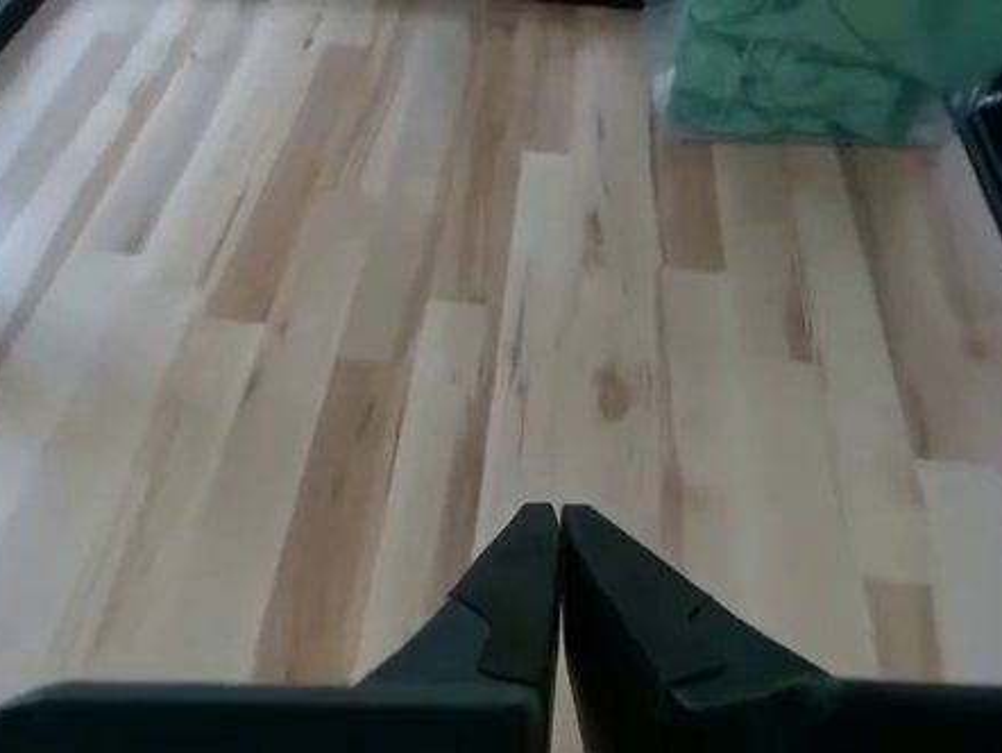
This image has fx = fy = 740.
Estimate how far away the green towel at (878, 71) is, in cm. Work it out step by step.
Actual size ≈ 20.7 cm
Edges: (674, 71), (998, 71)
Apparent size = 998 - 674 = 324 px
Depth = focal length * actual size / apparent size = 740 * 20.7 / 324 = 47.3 cm
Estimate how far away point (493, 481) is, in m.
0.36
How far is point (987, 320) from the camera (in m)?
0.43
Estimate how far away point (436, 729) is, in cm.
3.5
